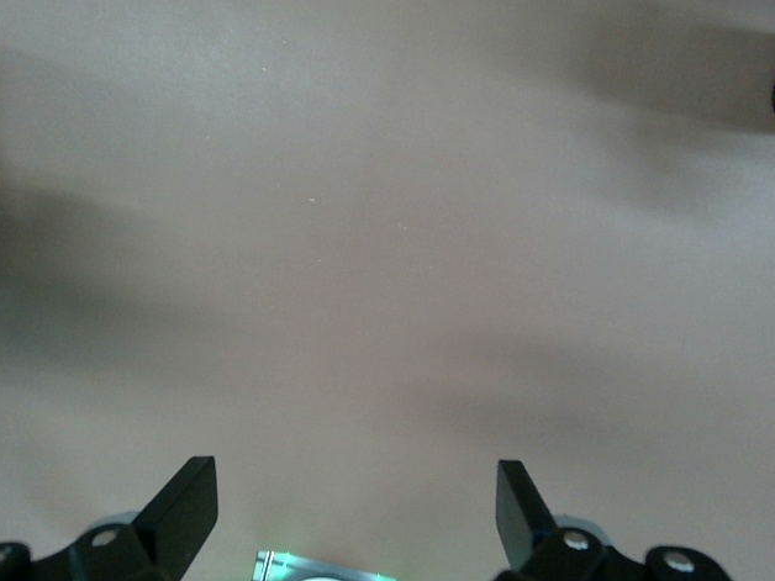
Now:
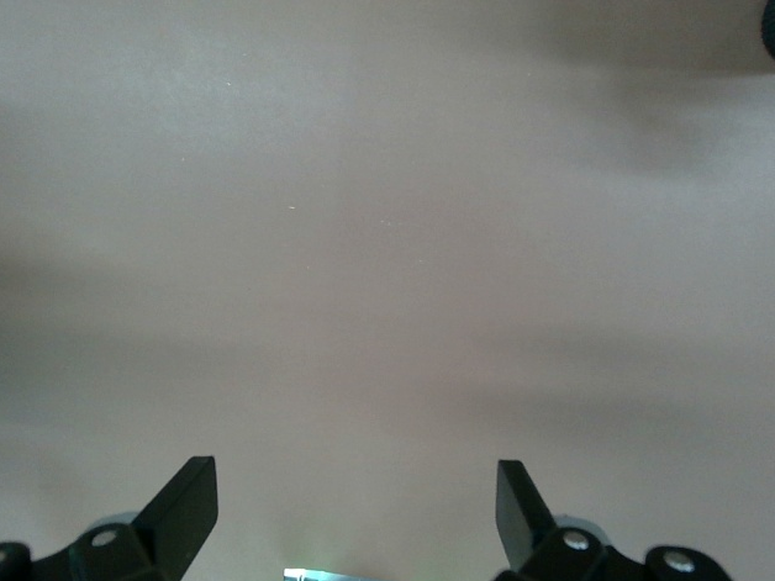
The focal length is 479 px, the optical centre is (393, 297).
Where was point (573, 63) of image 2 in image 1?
[600, 98]
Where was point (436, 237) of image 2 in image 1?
[448, 246]
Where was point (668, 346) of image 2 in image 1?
[649, 374]
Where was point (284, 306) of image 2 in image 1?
[291, 295]
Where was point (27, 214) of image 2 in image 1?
[37, 170]
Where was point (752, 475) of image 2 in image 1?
[707, 500]
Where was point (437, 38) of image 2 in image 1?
[475, 55]
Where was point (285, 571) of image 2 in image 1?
[259, 553]
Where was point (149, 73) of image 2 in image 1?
[184, 46]
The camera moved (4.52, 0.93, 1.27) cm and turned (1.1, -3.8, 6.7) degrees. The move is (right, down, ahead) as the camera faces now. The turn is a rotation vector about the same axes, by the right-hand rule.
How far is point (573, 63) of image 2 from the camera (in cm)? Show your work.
Same point in image 1: (600, 98)
Lens distortion: small
With the camera's turn undone = (600, 98) rotated by (-1.1, 3.8, -6.7) degrees = (612, 78)
Shift in x = 612 - 573 = 39 px
Pixels from centre = 612 - 393 = 219 px
Depth = (focal length * move right - pixels from centre * move ahead) / shift = (479 * 4.52 - 219 * 1.27) / 39 = (2165.08 - 278.13) / 39 = 1886.95 / 39 = 48.4 cm
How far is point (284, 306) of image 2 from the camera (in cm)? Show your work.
Same point in image 1: (291, 295)
Lens distortion: small
With the camera's turn undone = (291, 295) rotated by (-1.1, 3.8, -6.7) degrees = (325, 314)
Shift in x = 325 - 284 = 41 px
Pixels from centre = 325 - 393 = -68 px
Depth = (focal length * move right - pixels from centre * move ahead) / shift = (479 * 4.52 - (-68) * 1.27) / 41 = (2165.08 - (-86.36)) / 41 = 2251.44 / 41 = 54.9 cm
